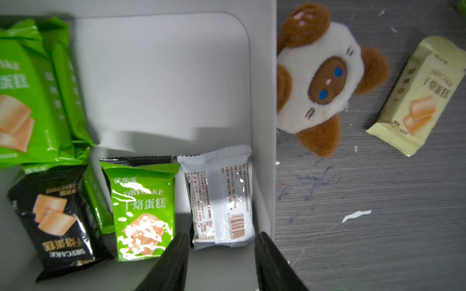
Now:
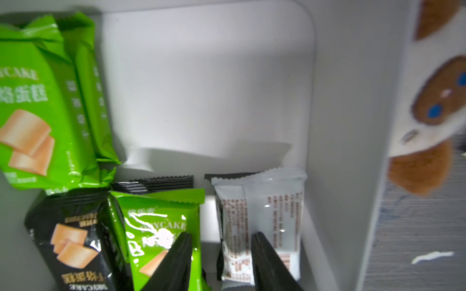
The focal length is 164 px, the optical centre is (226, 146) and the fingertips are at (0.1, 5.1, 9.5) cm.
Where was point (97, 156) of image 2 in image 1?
[72, 137]
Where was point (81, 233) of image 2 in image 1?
[61, 201]
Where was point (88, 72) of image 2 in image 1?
[64, 66]
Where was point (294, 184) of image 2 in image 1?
[242, 158]
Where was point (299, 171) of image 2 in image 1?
[246, 148]
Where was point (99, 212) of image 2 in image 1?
[78, 184]
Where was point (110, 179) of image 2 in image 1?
[84, 157]
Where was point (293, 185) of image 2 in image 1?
[241, 159]
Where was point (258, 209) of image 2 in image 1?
[215, 178]
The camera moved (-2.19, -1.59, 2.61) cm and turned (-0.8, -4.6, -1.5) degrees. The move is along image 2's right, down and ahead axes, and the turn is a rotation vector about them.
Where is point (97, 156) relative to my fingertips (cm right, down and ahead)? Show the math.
Match in image 1: (72, 137)
Lens distortion: small
Without the rotation = (72, 137) rotated by (0.8, 4.6, 1.5) degrees = (95, 132)
Disparity in y = 132 − 156 = -24 px
Pixels from centre = 132 − 146 = -14 px
Depth = (focal length × move down − pixels from centre × move ahead) ÷ disparity = (164 × (-1.59) − (-14) × 2.61) ÷ (-24) = (-260.76 − (-36.54)) ÷ (-24) = -224.22 ÷ (-24) = 9.3 cm
Right of the camera = (x − centre x) × depth ÷ focal length = (97 − 226) × 9.3 ÷ 164 = -7.3 cm
Down from the camera = (y − centre y) × depth ÷ focal length = (156 − 146) × 9.3 ÷ 164 = 0.6 cm
Offset = (right, down, depth) − fingertips = (-7.3, 0.6, 9.3) − (0.1, 5.1, 9.5) = (-7.4, -4.5, -0.2) cm
If I closed now, would that point be between the fingertips? no
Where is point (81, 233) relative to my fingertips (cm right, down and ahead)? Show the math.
Match in image 1: (61, 201)
Lens distortion: small
Without the rotation = (61, 201) rotated by (0.8, 4.6, 1.5) degrees = (85, 191)
Disparity in y = 191 − 233 = -42 px
Pixels from centre = 191 − 146 = 45 px
Depth = (focal length × move down − pixels from centre × move ahead) ÷ disparity = (164 × (-1.59) − 45 × 2.61) ÷ (-42) = (-260.76 − 117.45) ÷ (-42) = -378.21 ÷ (-42) = 9.0 cm
Right of the camera ≈ -8.0 cm
Down from the camera ≈ 4.5 cm
Offset = (right, down, depth) − fingertips = (-8.0, 4.5, 9.0) − (0.1, 5.1, 9.5) = (-8.1, -0.6, -0.5) cm
If I closed now, would that point be between the fingertips? no
